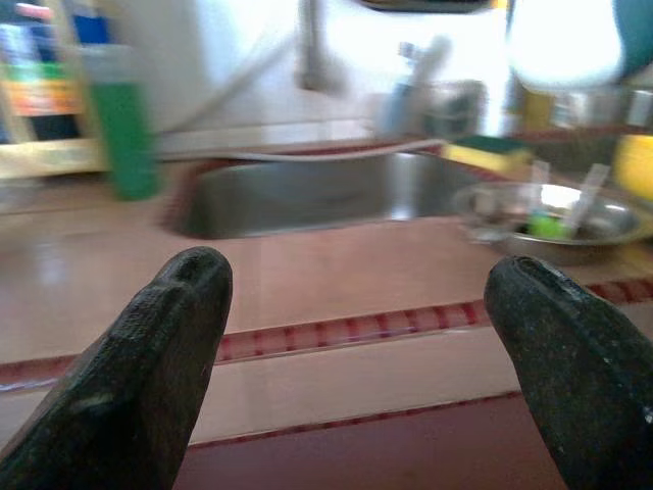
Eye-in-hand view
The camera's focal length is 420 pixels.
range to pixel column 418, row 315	26.5 centimetres
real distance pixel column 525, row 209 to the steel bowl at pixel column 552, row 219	3.7 centimetres
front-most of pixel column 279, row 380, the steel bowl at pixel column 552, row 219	pixel column 279, row 380
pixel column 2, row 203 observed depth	48.0 centimetres
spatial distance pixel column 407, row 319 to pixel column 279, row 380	9.0 centimetres
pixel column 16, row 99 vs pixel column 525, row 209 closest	pixel column 525, row 209
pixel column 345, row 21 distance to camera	68.6 centimetres
